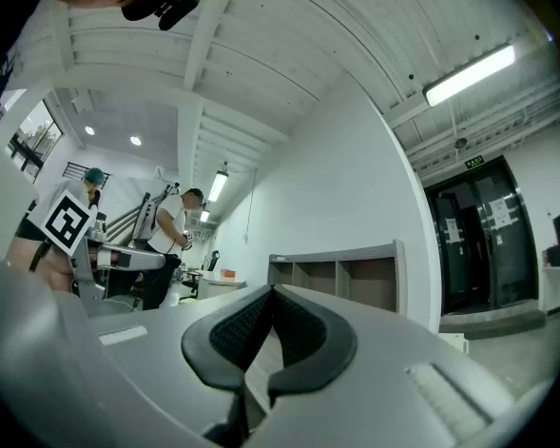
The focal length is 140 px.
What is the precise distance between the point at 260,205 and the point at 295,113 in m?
1.174

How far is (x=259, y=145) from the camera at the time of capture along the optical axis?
180.6 cm

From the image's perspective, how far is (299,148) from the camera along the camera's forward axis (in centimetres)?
127.0

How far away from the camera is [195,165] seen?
86.04 inches

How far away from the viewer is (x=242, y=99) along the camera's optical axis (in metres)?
1.193

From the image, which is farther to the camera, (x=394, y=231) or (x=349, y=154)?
(x=349, y=154)

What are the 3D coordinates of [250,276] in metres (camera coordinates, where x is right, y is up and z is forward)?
(-0.331, -0.598, 1.563)

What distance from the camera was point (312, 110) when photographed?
1.224 m

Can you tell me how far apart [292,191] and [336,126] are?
0.639 m

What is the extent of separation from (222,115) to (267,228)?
146.9cm

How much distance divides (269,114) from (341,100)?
2.743 feet

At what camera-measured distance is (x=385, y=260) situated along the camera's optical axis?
0.514 meters

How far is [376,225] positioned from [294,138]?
128.9 centimetres

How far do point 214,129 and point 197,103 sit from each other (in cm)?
49.5

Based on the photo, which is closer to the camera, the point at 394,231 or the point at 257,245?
the point at 394,231

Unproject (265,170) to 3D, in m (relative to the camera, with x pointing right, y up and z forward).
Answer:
(-0.192, 0.731, 1.873)

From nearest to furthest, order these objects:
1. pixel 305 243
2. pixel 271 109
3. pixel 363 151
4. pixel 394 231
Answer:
pixel 394 231 → pixel 363 151 → pixel 305 243 → pixel 271 109

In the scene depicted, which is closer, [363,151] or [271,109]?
[363,151]

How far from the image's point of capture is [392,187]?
0.543 metres

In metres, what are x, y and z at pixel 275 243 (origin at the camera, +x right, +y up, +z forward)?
(-0.042, -0.172, 1.287)

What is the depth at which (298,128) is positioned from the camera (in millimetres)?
1390

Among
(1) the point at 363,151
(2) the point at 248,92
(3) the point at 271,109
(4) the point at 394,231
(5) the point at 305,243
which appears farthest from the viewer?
(3) the point at 271,109

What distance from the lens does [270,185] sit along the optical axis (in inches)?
64.44
